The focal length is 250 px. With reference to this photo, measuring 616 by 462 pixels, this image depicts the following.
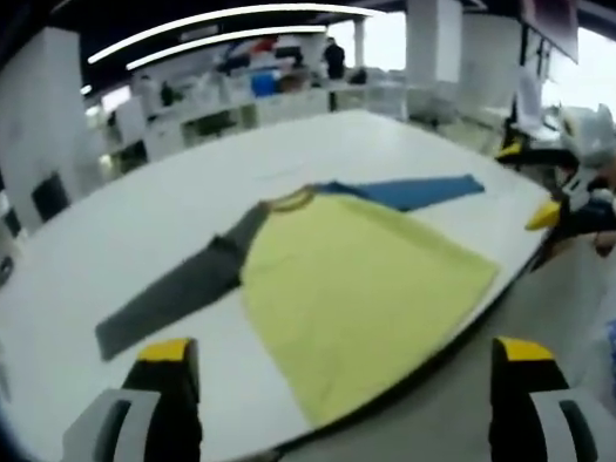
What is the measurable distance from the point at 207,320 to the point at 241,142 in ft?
2.74

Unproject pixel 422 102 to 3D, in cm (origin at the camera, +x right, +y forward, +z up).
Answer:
(162.1, 303.5, 191.7)

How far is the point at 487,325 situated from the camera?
0.910 ft

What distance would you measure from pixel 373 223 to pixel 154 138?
236.2 cm

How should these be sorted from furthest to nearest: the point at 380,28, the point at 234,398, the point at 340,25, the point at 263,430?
the point at 340,25 → the point at 380,28 → the point at 234,398 → the point at 263,430

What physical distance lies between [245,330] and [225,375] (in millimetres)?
71

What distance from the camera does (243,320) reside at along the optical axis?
0.33m

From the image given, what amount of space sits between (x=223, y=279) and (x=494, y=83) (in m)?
5.34

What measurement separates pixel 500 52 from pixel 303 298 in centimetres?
543.4

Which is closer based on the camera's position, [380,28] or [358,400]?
[358,400]

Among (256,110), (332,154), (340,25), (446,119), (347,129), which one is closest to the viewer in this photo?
(332,154)

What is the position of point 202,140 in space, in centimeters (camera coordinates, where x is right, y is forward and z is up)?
(-146.9, 303.6, 122.3)

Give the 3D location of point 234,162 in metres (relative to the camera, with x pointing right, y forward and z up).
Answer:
(-0.256, 0.806, 0.232)

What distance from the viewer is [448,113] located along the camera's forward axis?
2.86 m

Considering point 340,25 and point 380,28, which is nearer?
point 380,28

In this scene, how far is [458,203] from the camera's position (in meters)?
0.49

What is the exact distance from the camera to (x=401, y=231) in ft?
1.41

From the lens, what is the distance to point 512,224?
0.41 m

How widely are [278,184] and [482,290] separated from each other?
0.52m

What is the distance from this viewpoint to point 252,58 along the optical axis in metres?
5.26

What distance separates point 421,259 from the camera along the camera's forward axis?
0.37 metres

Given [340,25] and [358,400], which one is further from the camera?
[340,25]

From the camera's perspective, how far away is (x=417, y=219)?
44.6cm
